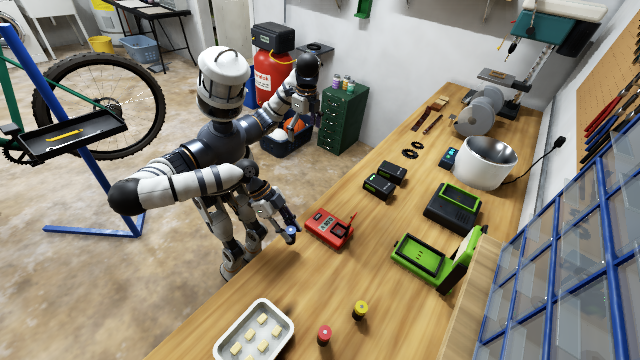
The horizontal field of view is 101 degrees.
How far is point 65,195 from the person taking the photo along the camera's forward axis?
2059 mm

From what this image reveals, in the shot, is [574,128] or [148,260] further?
[148,260]

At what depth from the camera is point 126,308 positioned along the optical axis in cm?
151.8

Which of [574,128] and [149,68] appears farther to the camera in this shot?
[149,68]

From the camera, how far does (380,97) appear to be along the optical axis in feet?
8.399

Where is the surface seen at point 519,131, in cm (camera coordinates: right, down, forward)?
(121.1, -29.4, 160.9)

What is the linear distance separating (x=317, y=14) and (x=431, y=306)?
2.630 metres

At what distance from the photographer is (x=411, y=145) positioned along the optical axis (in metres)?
1.389

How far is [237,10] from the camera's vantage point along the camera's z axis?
388.5 cm

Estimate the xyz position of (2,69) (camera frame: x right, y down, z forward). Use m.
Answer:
(-1.430, -0.498, 1.194)

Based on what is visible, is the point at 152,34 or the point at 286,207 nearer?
the point at 286,207

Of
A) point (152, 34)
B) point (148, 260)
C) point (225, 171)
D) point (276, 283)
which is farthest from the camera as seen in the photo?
point (152, 34)

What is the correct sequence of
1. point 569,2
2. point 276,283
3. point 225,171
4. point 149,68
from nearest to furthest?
point 225,171 < point 276,283 < point 569,2 < point 149,68

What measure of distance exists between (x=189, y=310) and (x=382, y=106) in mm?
2275

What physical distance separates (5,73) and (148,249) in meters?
1.154

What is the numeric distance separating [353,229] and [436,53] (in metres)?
1.828

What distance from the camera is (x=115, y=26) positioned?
4134 millimetres

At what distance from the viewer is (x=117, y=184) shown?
1.939 feet

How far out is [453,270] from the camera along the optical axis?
72.3 cm

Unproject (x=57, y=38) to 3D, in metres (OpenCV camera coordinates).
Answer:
(-4.051, -2.183, 4.092)

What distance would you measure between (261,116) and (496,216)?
1047mm

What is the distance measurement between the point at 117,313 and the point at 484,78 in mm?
2598

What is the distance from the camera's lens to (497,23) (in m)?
1.774
